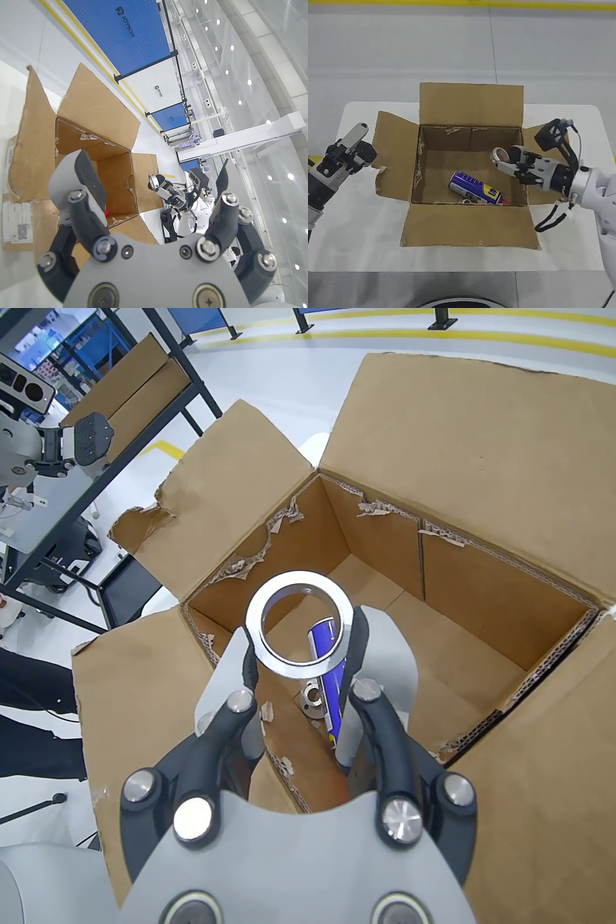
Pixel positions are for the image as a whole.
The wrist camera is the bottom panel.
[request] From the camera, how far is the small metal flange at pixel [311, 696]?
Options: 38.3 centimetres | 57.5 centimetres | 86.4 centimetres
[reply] 38.3 centimetres
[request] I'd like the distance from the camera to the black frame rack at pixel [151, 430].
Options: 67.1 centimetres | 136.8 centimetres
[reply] 67.1 centimetres
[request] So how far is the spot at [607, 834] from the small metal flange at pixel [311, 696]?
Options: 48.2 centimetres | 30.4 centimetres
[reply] 30.4 centimetres
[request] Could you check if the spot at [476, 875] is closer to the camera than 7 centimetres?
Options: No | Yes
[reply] No
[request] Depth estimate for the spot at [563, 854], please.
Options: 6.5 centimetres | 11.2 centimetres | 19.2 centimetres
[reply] 11.2 centimetres
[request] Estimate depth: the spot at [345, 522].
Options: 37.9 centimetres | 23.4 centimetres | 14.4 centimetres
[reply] 37.9 centimetres
